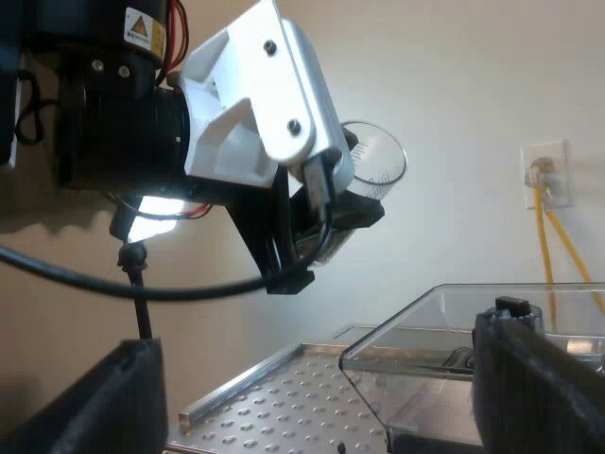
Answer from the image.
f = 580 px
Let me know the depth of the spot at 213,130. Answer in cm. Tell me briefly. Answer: The estimated depth of the spot at 213,130 from the camera is 28.2 cm.
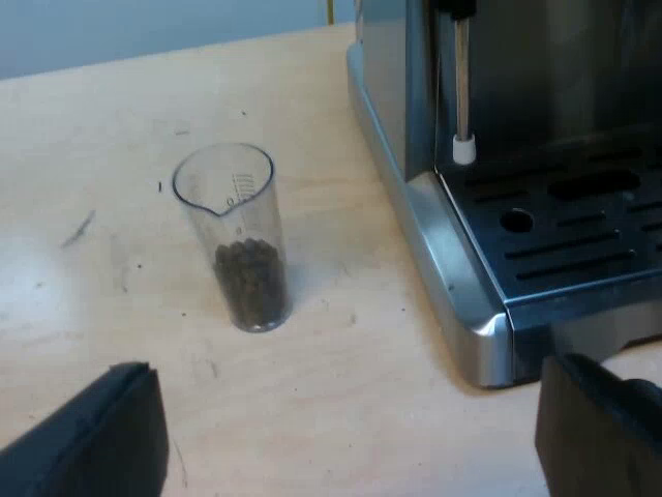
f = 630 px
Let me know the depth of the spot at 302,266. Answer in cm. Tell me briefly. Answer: The estimated depth of the spot at 302,266 from the camera is 42.4 cm.
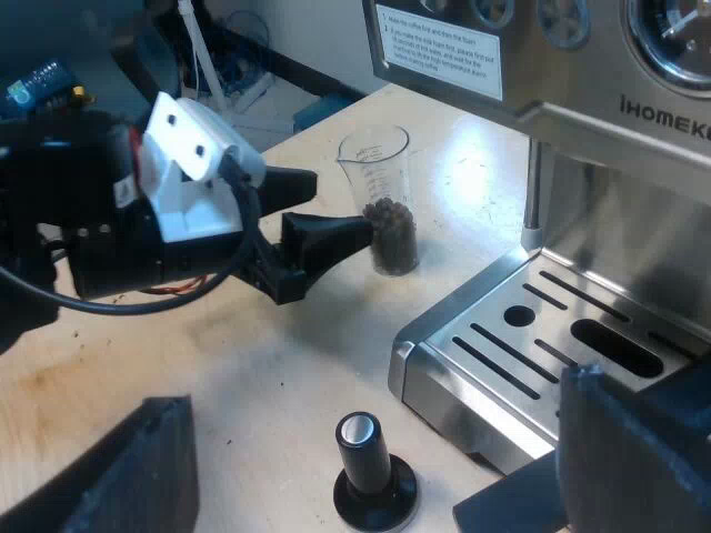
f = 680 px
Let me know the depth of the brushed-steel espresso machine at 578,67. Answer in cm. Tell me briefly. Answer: The estimated depth of the brushed-steel espresso machine at 578,67 from the camera is 21.7 cm.
